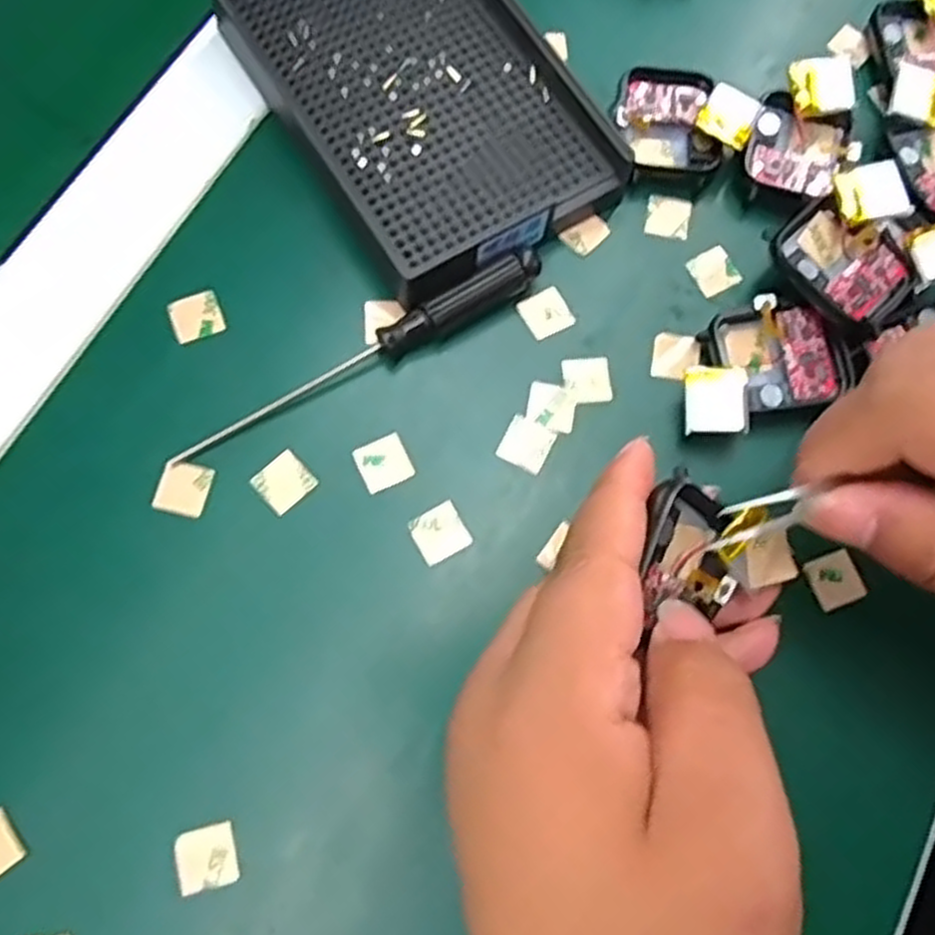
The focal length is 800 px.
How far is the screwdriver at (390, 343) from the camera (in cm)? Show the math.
Edge pixels: (173, 466), (536, 251)
Actual size across the line of sight ≈ 13.5 cm
Size in pixels = √((536 − 173)² + (466 − 251)²) = 422 px
Depth = focal length × actual size / size in pixels = 800 × 13.5 / 422 = 25.6 cm
